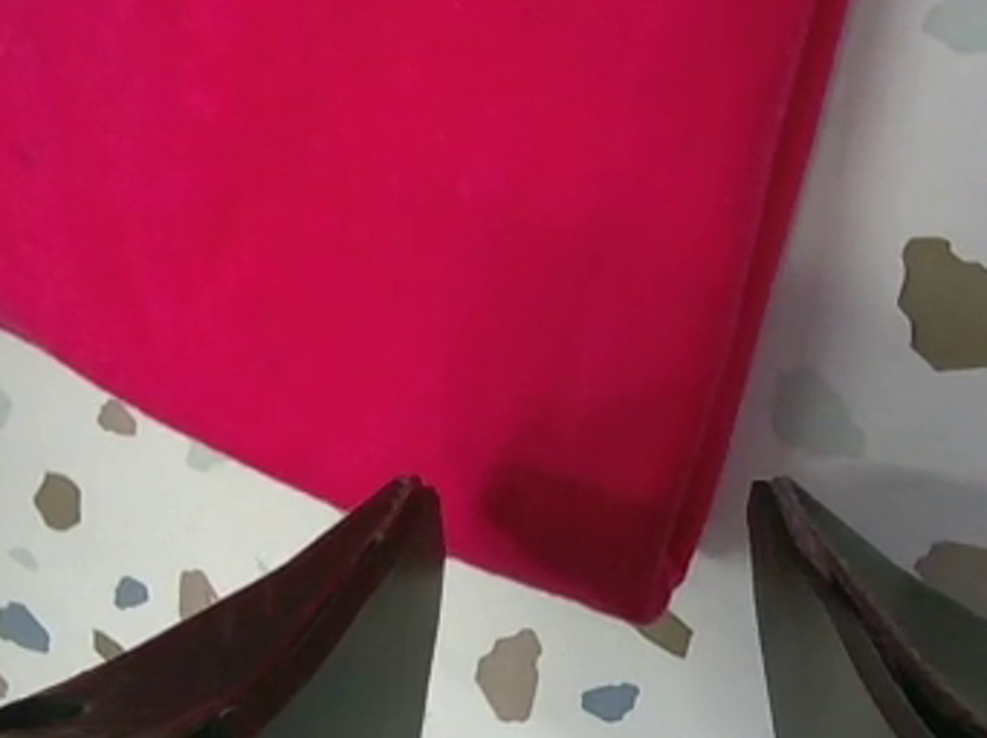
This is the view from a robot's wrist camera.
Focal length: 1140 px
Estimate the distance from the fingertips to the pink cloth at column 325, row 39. approx. 74 mm
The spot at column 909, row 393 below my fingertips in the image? no
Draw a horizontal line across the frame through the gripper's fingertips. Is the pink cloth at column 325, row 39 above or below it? above
